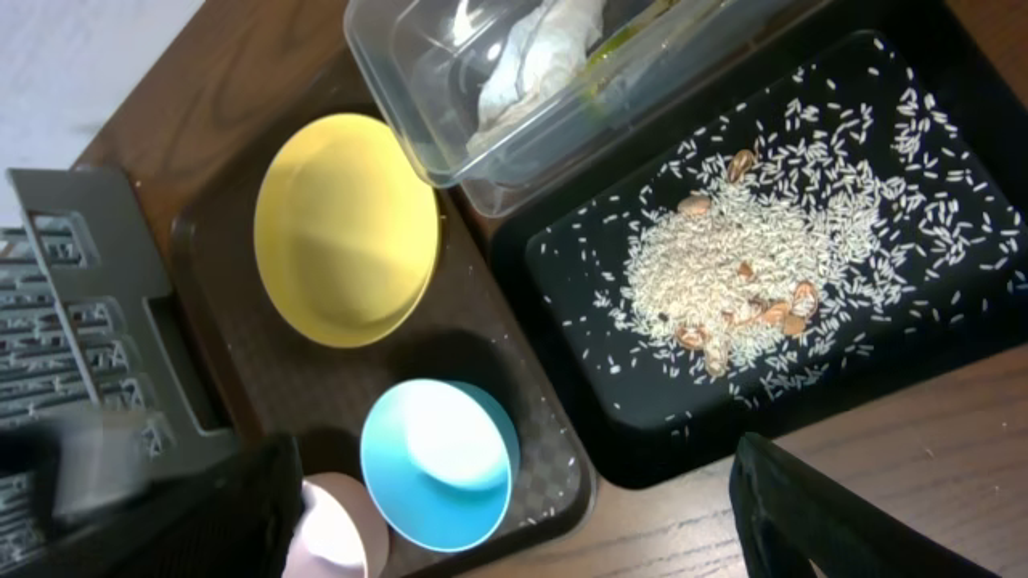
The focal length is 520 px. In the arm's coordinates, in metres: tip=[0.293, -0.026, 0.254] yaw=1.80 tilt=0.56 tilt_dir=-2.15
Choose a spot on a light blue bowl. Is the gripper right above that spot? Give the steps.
Light blue bowl: at (440, 451)
Going straight down, the gripper lands at: (674, 331)
Gap right in the picture: about -0.172 m
Gap up in the picture: about -0.105 m
Picture right, in the arm's axes = (cos(yaw), sin(yaw)) = (cos(1.80), sin(1.80)) = (-0.227, 0.974)
Picture up, in the arm's axes = (-sin(yaw), cos(yaw)) = (-0.974, -0.227)
Move = gap right * picture right + gap up * picture up = -0.172 * (-0.227, 0.974) + (-0.105) * (-0.974, -0.227) = (0.141, -0.144) m
Target = tip + move = (0.293, -0.026) + (0.141, -0.144) = (0.434, -0.170) m
Distance to move = sqrt(0.141^2 + (-0.144)^2) = 0.202 m
Lined up (within 0.02 m)? 0.202 >= 0.02, so no
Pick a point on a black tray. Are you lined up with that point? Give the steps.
Black tray: at (662, 424)
Going straight down, the gripper lands at: (674, 331)
Gap right in the picture: about -0.006 m
Gap up in the picture: about -0.062 m
Picture right, in the arm's axes = (cos(yaw), sin(yaw)) = (cos(1.80), sin(1.80)) = (-0.227, 0.974)
Picture up, in the arm's axes = (-sin(yaw), cos(yaw)) = (-0.974, -0.227)
Move = gap right * picture right + gap up * picture up = -0.006 * (-0.227, 0.974) + (-0.062) * (-0.974, -0.227) = (0.062, 0.008) m
Target = tip + move = (0.293, -0.026) + (0.062, 0.008) = (0.355, -0.018) m
Distance to move = sqrt(0.062^2 + 0.008^2) = 0.063 m
Lined up (within 0.02 m)? 0.063 >= 0.02, so no
